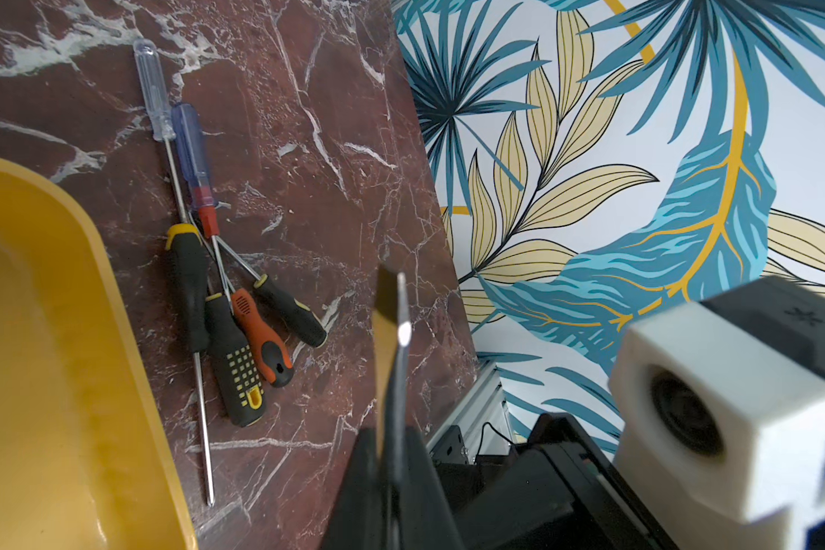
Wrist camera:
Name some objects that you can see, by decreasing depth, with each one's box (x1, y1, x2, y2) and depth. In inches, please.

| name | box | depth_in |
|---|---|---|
| black yellow screwdriver | [219, 238, 327, 348] | 13.5 |
| orange black screwdriver | [211, 236, 294, 388] | 12.1 |
| black screwdriver | [204, 293, 265, 426] | 10.9 |
| clear handle screwdriver | [133, 39, 215, 506] | 10.6 |

